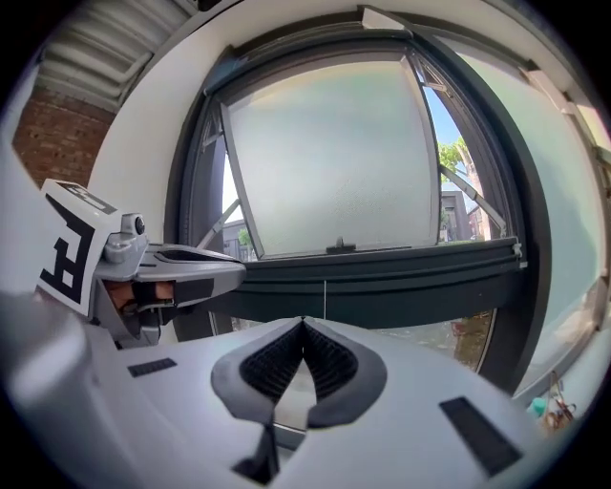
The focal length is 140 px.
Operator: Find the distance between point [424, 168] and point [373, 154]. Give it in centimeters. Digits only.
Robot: 19.8
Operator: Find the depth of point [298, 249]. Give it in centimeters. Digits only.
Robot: 64.1
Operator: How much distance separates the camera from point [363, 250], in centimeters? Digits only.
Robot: 55.0
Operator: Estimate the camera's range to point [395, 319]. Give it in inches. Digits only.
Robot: 7.8
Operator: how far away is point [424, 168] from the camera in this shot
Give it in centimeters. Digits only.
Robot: 39.8
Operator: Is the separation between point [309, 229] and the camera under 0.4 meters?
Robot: No.
